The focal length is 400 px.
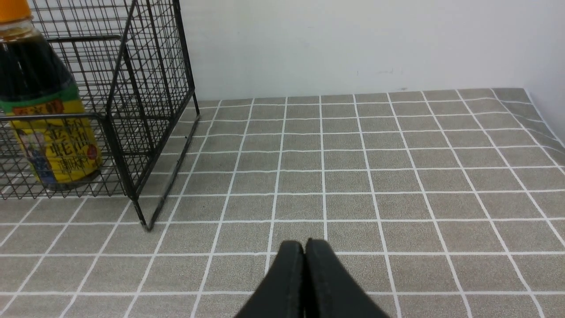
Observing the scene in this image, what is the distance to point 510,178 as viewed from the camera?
1.329 ft

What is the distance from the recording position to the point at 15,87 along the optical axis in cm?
31.7

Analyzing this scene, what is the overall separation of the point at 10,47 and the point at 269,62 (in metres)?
0.323

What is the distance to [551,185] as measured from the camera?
39.2 centimetres

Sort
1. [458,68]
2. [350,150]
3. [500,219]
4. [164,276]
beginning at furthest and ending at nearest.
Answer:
1. [458,68]
2. [350,150]
3. [500,219]
4. [164,276]

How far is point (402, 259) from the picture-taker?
32.2cm

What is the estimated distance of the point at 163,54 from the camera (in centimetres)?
50.7

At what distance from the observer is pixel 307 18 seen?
528 mm

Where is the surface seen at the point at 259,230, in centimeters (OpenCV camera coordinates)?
(-2.9, 5.8, 36.1)

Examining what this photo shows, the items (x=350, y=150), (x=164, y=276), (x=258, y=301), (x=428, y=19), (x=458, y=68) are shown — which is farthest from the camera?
(x=458, y=68)

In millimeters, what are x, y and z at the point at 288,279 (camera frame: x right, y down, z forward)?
(-1, 25, 90)

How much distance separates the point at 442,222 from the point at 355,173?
0.346 ft

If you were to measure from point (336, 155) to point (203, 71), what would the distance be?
245 mm

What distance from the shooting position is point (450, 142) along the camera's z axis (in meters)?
0.467

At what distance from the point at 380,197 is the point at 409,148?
0.335 ft

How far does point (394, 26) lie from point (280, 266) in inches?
19.79

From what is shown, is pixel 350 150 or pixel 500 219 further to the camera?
pixel 350 150

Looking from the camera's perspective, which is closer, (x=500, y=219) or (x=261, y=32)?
(x=500, y=219)

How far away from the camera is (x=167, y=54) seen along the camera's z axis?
0.495 metres

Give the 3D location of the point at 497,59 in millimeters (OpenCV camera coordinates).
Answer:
(286, -148, 556)

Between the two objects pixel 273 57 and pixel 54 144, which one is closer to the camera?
pixel 54 144

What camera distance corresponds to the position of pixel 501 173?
16.27 inches

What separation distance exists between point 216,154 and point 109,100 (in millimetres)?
183
